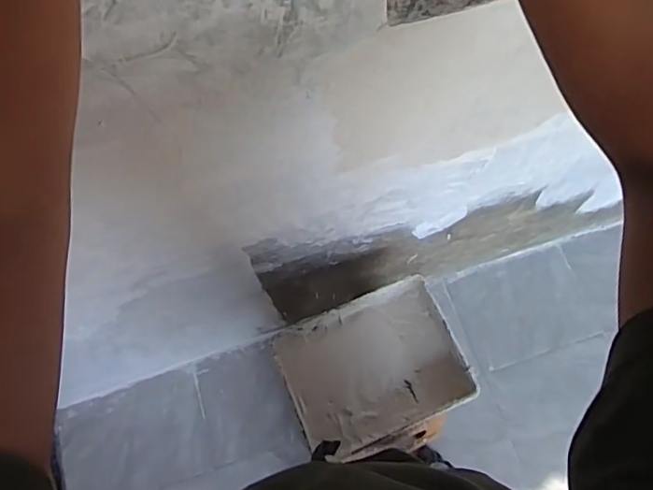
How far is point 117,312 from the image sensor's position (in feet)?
3.51

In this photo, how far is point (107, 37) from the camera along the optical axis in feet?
1.54

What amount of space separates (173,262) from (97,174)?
335 mm

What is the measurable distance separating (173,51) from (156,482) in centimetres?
129.4

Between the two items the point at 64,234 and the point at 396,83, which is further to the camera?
the point at 396,83

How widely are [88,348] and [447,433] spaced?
3.352ft

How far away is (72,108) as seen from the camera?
29.5 centimetres

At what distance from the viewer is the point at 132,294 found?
3.359 feet

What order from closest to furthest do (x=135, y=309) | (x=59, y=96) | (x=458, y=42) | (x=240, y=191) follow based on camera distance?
(x=59, y=96) < (x=458, y=42) < (x=240, y=191) < (x=135, y=309)

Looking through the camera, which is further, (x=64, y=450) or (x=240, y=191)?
(x=64, y=450)

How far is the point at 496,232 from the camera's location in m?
1.37

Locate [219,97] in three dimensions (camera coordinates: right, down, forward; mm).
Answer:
(-114, -156, 582)

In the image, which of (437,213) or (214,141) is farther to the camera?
(437,213)

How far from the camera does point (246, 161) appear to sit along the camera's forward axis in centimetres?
71.2

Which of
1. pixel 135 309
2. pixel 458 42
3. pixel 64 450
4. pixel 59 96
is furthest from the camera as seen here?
pixel 64 450

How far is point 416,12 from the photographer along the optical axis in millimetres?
566

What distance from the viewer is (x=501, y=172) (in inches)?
39.92

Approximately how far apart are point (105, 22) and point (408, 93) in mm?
363

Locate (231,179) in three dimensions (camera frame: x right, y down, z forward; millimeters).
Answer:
(-129, -89, 743)

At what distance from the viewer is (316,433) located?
1.06m

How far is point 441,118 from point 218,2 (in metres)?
0.38

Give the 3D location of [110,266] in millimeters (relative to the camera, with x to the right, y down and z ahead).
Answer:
(-347, 36, 889)

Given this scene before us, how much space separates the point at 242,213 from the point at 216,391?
0.82m
